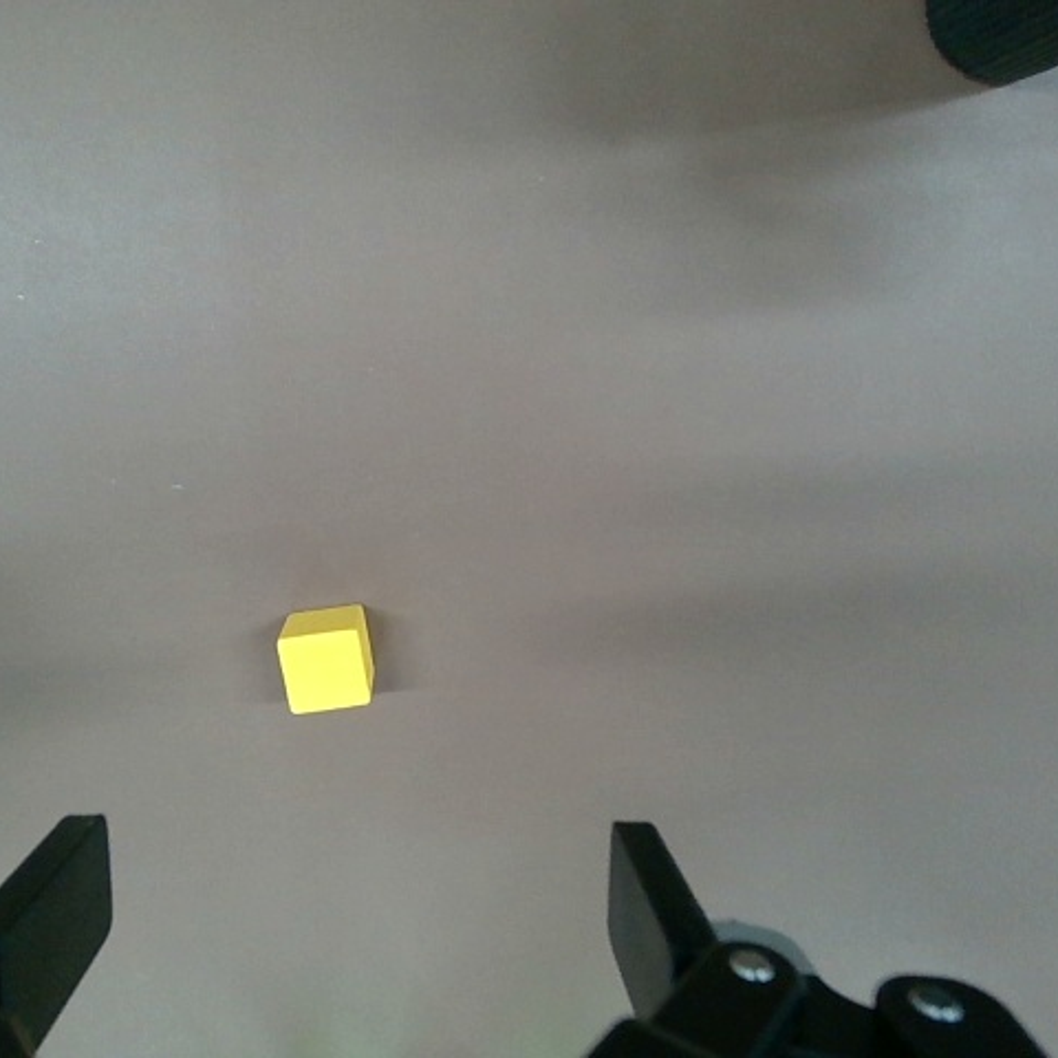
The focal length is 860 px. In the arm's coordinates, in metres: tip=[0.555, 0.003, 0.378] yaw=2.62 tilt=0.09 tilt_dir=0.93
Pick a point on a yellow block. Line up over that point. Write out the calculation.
Yellow block: at (322, 644)
Spot straight below the gripper: (407, 501)
Offset right in the picture ~ -0.049 m
Offset up in the picture ~ -0.074 m
Picture right, in the arm's axes = (cos(yaw), sin(yaw)) = (cos(2.62), sin(2.62)) = (-0.867, 0.498)
Picture up, in the arm's axes = (-sin(yaw), cos(yaw)) = (-0.498, -0.867)
Move = offset right * picture right + offset up * picture up = -0.049 * (-0.867, 0.498) + (-0.074) * (-0.498, -0.867) = (0.079, 0.040) m
Target = tip + move = (0.555, 0.003) + (0.079, 0.040) = (0.634, 0.043) m
Length of the move = sqrt(0.079**2 + 0.040**2) = 0.089 m
Lined up already (within 0.02 m)? 0.089 >= 0.02, so no
